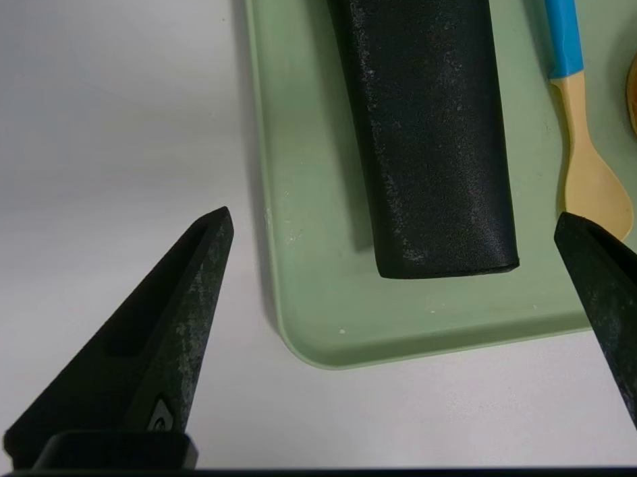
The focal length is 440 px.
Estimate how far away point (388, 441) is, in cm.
27.1
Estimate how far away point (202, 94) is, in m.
0.207
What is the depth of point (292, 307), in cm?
23.7
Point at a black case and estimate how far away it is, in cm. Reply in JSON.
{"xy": [415, 36], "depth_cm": 18.5}
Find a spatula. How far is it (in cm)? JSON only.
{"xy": [598, 201], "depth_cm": 25.7}
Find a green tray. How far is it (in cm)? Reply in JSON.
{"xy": [361, 319], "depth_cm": 24.7}
